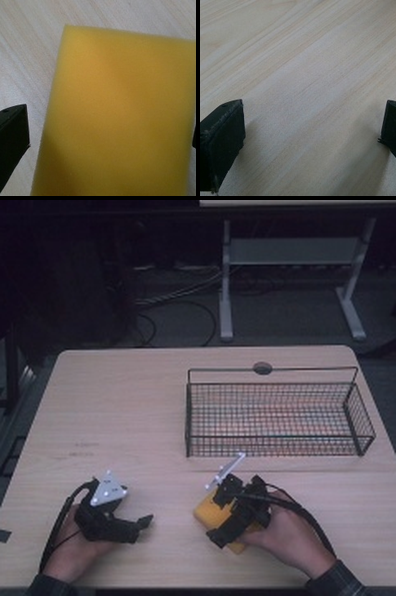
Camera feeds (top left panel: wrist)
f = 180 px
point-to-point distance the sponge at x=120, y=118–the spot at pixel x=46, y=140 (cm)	3.6
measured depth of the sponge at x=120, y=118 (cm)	8.4
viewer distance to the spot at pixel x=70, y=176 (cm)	8.2
